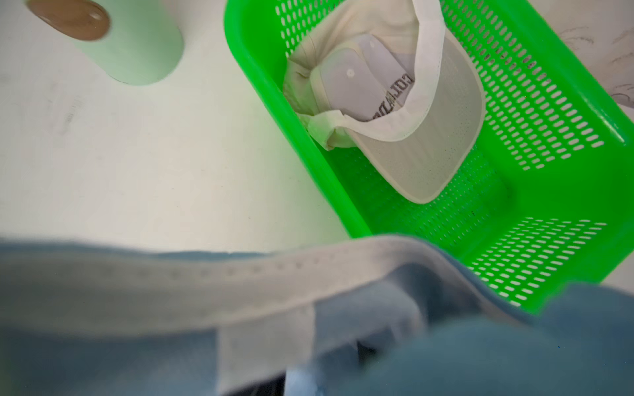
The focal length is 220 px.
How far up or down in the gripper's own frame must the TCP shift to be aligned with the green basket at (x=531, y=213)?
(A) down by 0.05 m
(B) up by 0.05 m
(A) down by 0.05 m
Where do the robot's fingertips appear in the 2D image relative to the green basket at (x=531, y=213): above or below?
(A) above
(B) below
(B) below
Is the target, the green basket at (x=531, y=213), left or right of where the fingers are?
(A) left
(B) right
(B) right
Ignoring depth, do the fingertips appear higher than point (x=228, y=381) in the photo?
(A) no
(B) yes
(B) yes
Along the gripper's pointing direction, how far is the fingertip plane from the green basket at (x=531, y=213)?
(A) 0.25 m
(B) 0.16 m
(B) 0.16 m
